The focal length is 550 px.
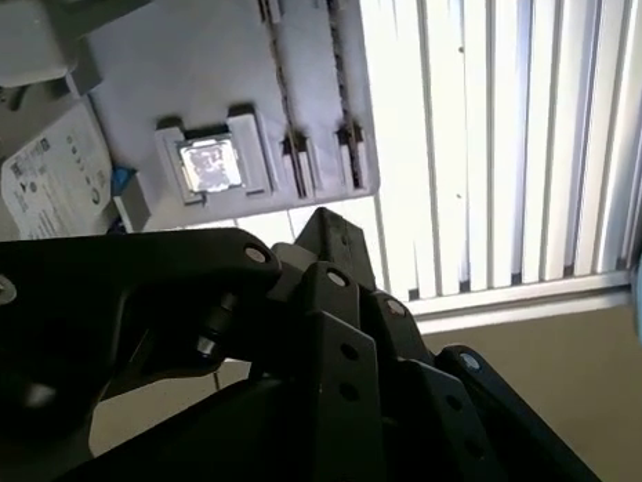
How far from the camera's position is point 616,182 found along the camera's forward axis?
38.4cm

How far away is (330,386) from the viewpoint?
0.081 meters

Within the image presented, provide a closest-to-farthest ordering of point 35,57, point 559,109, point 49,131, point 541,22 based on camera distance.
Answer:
1. point 35,57
2. point 49,131
3. point 541,22
4. point 559,109

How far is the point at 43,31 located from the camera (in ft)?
0.622

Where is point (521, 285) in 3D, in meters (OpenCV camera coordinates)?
(0.156, 0.035, 0.427)

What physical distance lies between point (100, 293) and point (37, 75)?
0.151 m

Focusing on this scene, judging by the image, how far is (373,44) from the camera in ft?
1.091

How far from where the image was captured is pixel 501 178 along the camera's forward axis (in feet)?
1.252

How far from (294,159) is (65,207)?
0.135 m

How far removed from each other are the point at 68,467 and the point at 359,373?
0.044m

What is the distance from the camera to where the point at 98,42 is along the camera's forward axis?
32.0cm

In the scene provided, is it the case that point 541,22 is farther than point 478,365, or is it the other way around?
point 541,22

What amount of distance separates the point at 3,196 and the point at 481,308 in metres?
0.344

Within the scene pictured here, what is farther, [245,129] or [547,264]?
[547,264]

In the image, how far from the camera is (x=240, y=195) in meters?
0.368

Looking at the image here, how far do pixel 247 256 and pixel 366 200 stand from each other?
0.926 feet

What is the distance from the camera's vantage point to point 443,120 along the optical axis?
1.177 ft

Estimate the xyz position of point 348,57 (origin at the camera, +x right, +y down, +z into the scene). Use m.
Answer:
(0.016, -0.109, 0.330)

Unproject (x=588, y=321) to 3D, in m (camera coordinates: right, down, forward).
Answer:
(0.222, 0.067, 0.454)

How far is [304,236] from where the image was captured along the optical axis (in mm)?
152

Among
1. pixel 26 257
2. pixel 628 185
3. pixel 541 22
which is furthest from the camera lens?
pixel 628 185

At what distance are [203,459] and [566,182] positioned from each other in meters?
0.372
